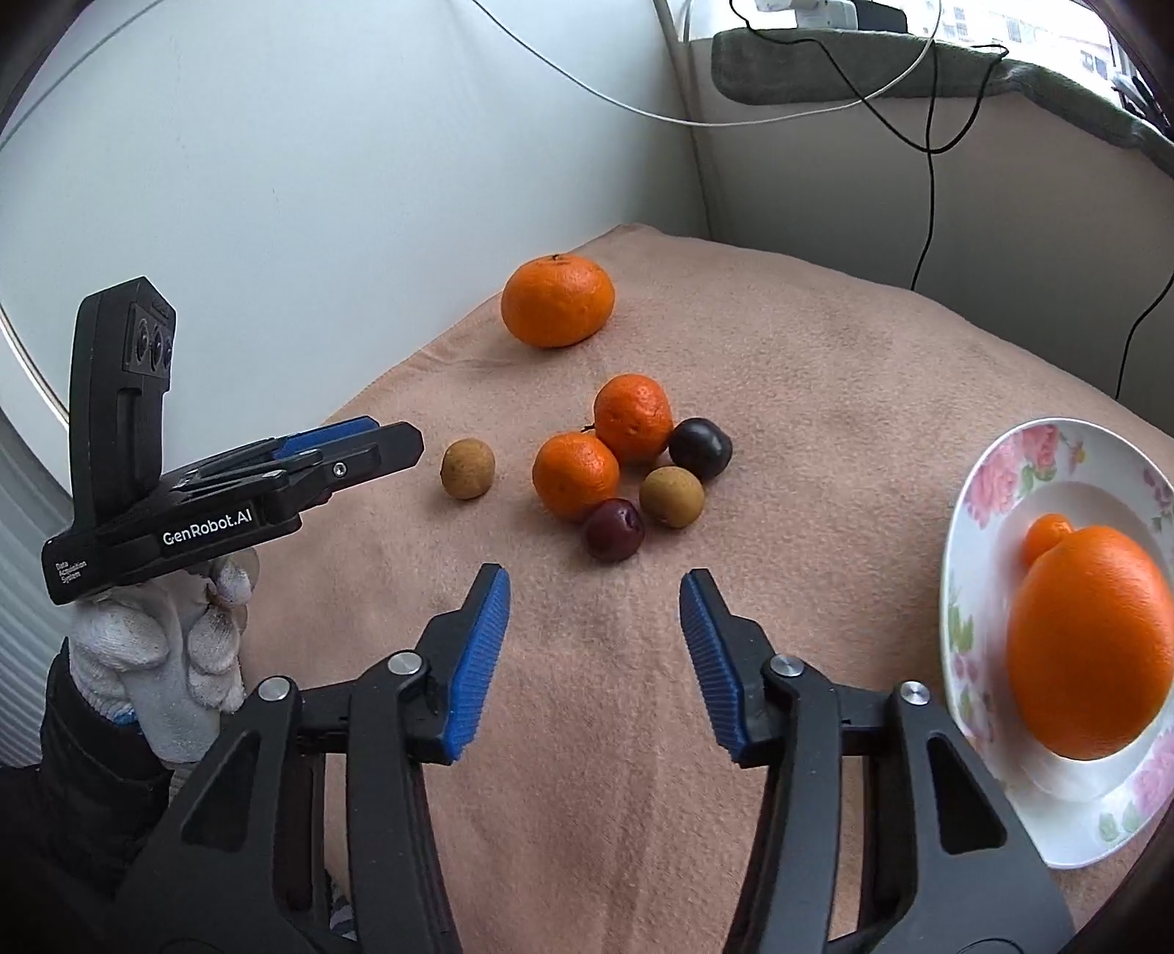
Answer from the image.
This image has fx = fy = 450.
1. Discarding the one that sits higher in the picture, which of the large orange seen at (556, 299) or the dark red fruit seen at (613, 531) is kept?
the dark red fruit
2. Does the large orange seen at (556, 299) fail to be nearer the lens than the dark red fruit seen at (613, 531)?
yes
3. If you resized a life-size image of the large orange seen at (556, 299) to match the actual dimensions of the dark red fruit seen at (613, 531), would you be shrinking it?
yes
